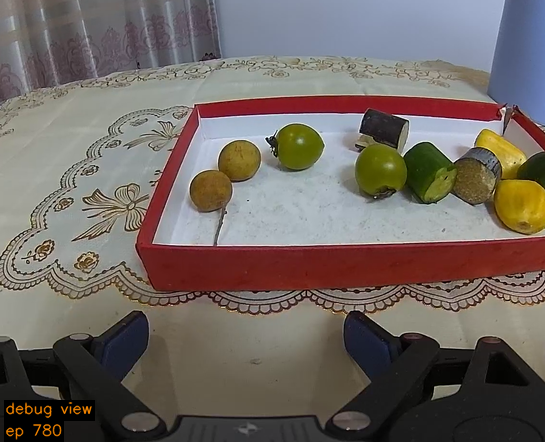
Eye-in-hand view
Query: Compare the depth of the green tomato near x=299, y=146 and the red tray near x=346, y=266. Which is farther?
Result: green tomato
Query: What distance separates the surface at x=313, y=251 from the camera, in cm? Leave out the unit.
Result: 15.9
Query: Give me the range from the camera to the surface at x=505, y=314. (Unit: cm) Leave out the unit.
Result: 16.0
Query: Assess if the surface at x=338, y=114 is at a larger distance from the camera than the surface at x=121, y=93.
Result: No.
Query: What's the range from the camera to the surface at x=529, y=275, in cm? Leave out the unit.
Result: 17.9
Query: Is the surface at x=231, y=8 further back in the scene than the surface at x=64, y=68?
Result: Yes.
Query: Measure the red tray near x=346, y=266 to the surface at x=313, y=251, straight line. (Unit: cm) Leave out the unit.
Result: 2.0
